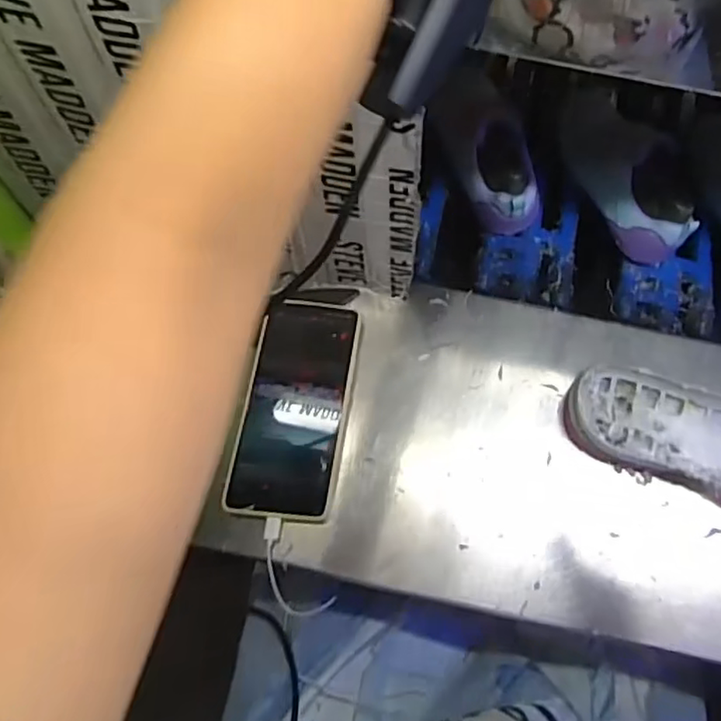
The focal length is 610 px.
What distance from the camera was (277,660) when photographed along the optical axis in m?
0.596

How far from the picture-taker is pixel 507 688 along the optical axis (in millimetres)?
557

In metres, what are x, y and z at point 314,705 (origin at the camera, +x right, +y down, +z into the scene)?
(-0.026, 0.268, 0.569)

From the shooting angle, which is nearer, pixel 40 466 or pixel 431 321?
pixel 40 466

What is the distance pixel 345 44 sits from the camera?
0.621ft

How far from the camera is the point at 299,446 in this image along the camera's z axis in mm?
508

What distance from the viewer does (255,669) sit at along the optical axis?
59.9 centimetres

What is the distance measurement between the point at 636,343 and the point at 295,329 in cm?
29.8

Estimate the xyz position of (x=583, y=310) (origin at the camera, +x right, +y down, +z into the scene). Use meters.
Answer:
(0.289, -0.066, 0.749)

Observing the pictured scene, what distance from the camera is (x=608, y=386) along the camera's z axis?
1.608 ft

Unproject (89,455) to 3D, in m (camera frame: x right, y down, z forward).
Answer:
(-0.062, 0.020, 0.167)

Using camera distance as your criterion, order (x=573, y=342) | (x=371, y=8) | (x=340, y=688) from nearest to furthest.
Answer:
(x=371, y=8) < (x=573, y=342) < (x=340, y=688)

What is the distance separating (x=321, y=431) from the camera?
509mm

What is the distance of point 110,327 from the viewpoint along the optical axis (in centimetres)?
16.7

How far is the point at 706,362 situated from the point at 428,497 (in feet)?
0.888

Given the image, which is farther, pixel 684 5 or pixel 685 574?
pixel 684 5

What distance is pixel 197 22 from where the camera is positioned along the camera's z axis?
6.44 inches

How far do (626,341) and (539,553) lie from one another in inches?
7.60

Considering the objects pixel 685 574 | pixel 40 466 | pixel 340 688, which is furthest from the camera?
pixel 340 688

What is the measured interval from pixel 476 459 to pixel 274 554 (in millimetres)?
163

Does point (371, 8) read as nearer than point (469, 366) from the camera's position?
Yes

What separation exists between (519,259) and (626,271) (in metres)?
0.110

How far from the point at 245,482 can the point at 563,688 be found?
31.5 cm
